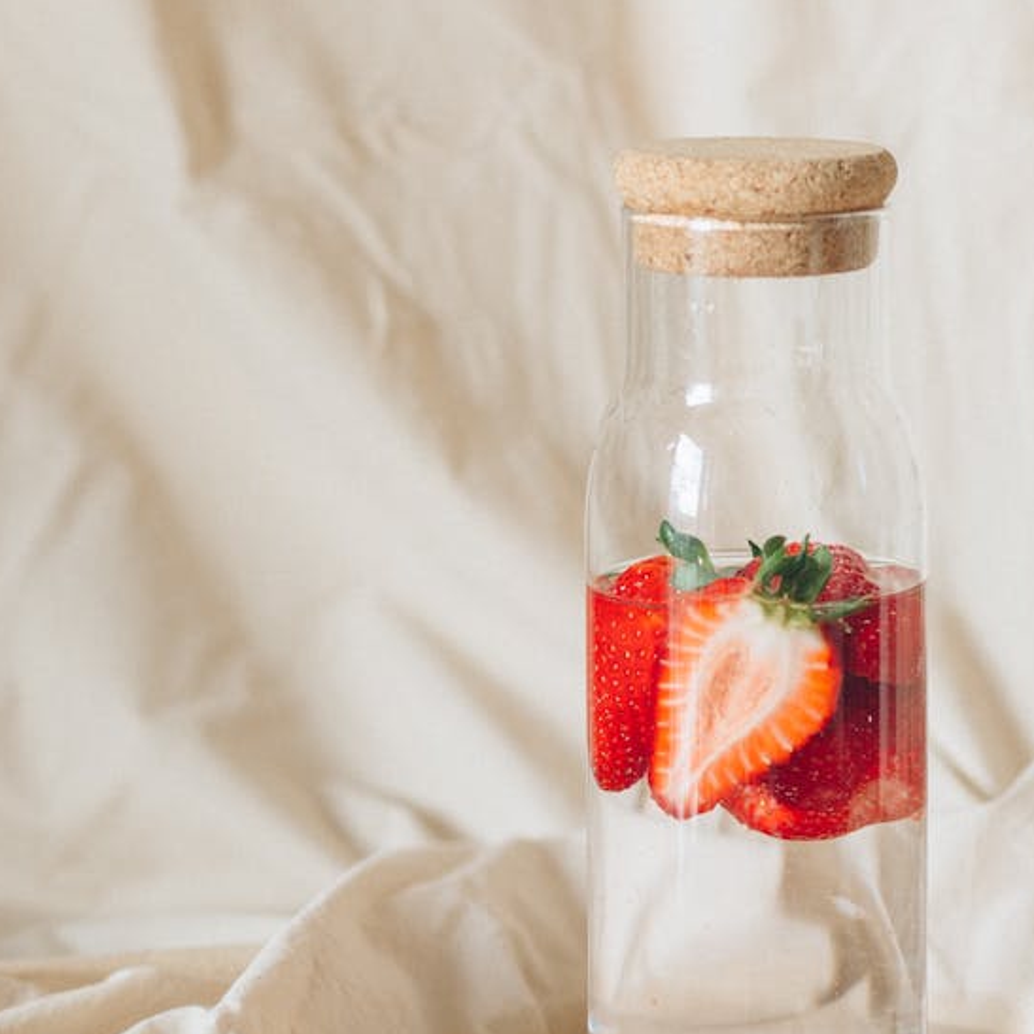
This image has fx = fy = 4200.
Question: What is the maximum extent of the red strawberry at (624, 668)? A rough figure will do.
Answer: 6cm

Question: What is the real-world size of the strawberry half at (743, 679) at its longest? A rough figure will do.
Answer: 8cm

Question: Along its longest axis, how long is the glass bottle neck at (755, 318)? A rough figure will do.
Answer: 7cm

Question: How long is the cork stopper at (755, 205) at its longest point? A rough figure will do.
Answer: 6cm

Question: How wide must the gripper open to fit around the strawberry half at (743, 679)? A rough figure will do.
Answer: 4cm

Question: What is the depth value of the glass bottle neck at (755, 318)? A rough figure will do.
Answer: 113cm

